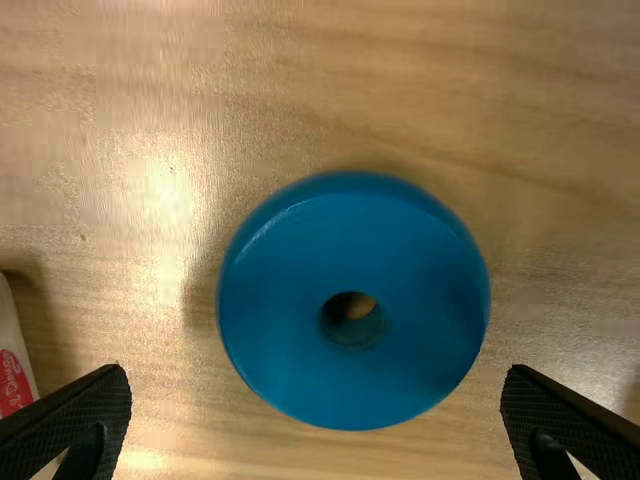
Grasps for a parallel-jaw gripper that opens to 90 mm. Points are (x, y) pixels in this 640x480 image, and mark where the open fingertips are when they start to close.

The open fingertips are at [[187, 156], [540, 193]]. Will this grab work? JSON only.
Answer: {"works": false, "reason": "slips"}

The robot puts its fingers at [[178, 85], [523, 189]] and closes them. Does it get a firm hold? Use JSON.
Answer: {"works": false, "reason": "slips"}

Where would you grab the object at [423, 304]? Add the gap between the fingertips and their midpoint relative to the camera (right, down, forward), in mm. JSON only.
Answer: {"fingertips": [[191, 307], [517, 275]], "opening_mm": 89, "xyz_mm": [10, 14, 105]}

